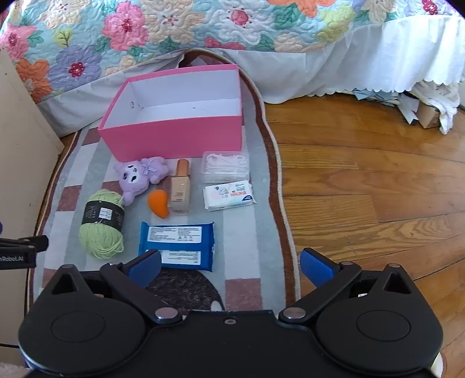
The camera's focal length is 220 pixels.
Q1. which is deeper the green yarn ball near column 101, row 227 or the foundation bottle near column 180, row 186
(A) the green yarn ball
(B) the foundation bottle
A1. B

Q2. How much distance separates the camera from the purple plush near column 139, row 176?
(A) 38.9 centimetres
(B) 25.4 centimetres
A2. A

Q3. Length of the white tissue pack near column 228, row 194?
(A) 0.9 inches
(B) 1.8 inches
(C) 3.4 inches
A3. C

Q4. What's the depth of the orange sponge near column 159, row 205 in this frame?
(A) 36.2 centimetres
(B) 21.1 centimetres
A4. A

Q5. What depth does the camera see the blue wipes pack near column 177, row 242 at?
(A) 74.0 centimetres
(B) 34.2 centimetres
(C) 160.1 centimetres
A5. B

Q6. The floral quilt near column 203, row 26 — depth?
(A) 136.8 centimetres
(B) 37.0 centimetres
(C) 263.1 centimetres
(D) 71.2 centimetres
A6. B

